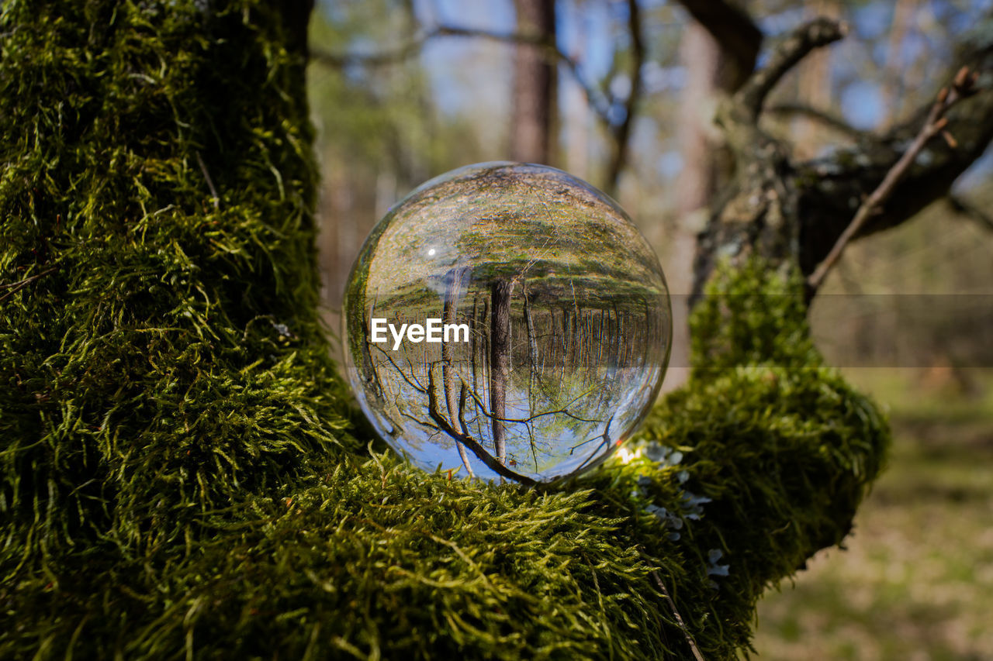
What's the distance from my viewpoint to the crystal ball at (507, 324), in cm?

Approximately 14.0 cm

Next, the distance between the surface at (507, 438) and the crystal ball at (507, 324). Give it in cm.

Approximately 2.6 cm

Determine the distance from the surface at (253, 175) to the surface at (302, 436). Give it in cm.

Approximately 7.5 cm

Quick one: depth of the surface at (302, 436), in cm?

Approximately 14.9 cm

Find the distance between the surface at (507, 438) and the camera. Give it in cm.

Approximately 14.4 cm

From the camera, how far is the surface at (182, 100), in cm?

Approximately 16.8 cm

